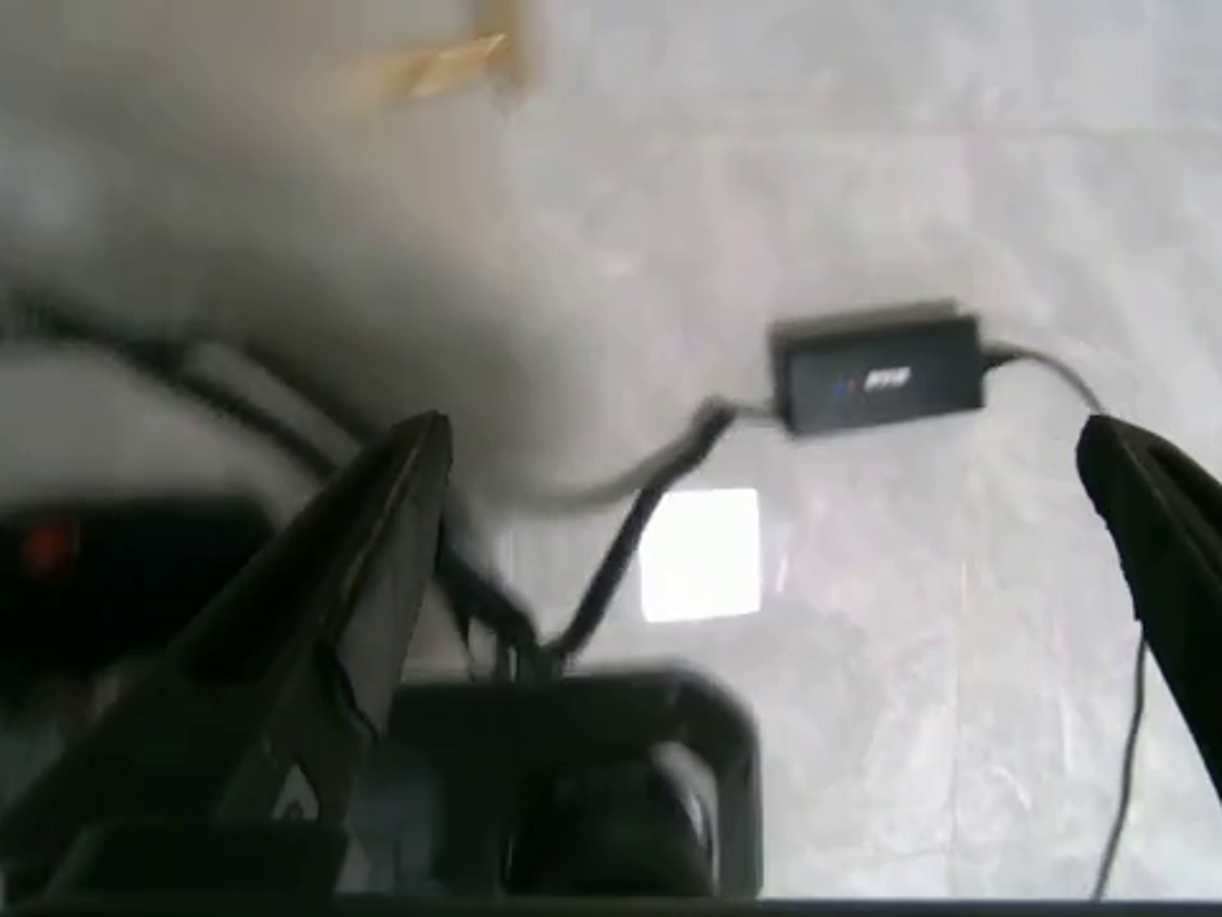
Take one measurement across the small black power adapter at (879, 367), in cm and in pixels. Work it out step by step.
True size ~ 20.5 cm
Opposite edges: (776, 383), (980, 352)
Apparent size = sqrt((980 - 776)**2 + (383 - 352)**2) = 206 px
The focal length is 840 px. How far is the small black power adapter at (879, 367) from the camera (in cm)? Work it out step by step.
Distance from the camera = focal length * true size / apparent size = 840 * 20.5 / 206 = 83.6 cm
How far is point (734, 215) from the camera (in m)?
0.789
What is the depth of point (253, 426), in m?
0.528
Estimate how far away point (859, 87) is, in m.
0.791
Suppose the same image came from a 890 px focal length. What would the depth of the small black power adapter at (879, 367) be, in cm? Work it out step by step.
Distance from the camera = focal length * true size / apparent size = 890 * 20.5 / 206 = 88.6 cm
